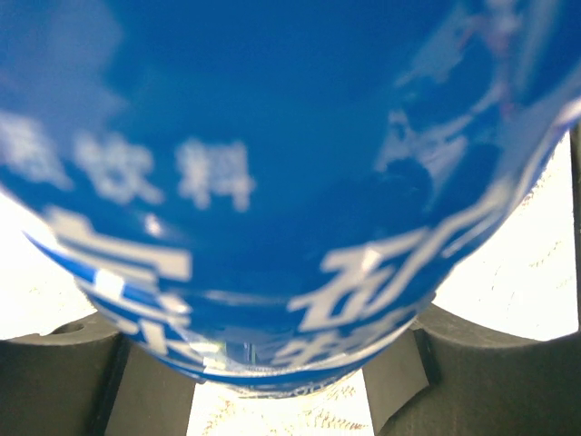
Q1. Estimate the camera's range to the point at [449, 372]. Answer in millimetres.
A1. 61 mm

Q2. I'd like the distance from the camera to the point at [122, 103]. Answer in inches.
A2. 1.6 in

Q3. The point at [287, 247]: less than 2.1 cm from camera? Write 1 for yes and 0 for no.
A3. 0

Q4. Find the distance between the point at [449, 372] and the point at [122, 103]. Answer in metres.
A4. 0.065 m

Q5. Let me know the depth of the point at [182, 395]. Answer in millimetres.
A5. 109 mm

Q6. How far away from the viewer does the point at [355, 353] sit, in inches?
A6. 2.8 in

